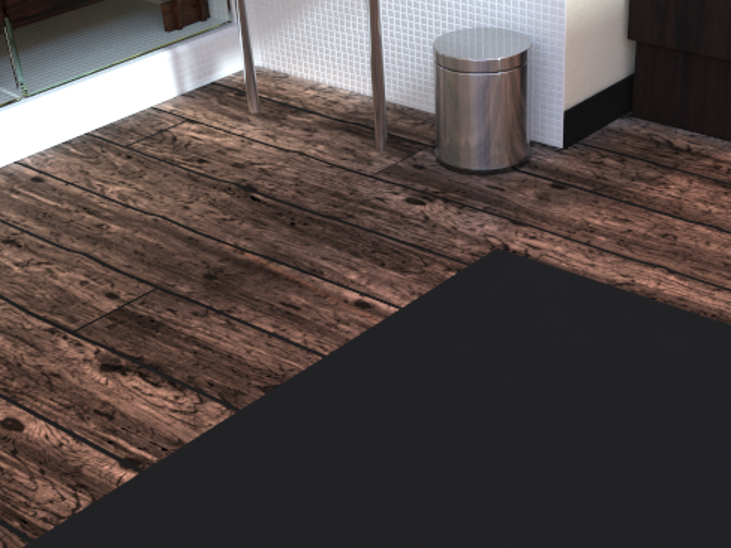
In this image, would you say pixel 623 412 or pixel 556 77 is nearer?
pixel 623 412

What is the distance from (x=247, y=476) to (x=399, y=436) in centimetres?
10

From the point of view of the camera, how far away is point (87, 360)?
2.40 metres

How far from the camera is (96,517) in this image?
77 centimetres

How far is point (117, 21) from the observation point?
332 centimetres

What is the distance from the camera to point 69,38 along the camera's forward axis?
323 cm

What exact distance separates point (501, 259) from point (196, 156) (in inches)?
87.5

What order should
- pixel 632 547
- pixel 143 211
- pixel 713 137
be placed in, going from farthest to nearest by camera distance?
pixel 713 137, pixel 143 211, pixel 632 547

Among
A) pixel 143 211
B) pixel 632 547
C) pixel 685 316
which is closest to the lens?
pixel 632 547

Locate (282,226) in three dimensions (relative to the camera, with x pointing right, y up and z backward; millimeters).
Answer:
(-175, 99, -2817)

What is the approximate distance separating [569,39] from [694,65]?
12.6 inches

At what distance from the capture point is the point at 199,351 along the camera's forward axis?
7.89ft

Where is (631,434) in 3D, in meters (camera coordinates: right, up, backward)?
(0.16, -0.10, -0.81)

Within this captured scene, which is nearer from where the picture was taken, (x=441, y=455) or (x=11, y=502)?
(x=441, y=455)

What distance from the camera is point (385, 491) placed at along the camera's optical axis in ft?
2.55

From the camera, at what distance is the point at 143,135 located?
329 cm

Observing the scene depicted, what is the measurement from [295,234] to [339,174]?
0.30 meters

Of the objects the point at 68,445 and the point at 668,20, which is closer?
the point at 68,445

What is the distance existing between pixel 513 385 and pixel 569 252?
1818 millimetres

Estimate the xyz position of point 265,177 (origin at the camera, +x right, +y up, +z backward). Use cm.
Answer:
(-23, 22, -304)

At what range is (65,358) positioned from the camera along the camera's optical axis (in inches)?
94.7

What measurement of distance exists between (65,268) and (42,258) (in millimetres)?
75

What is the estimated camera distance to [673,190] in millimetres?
2870
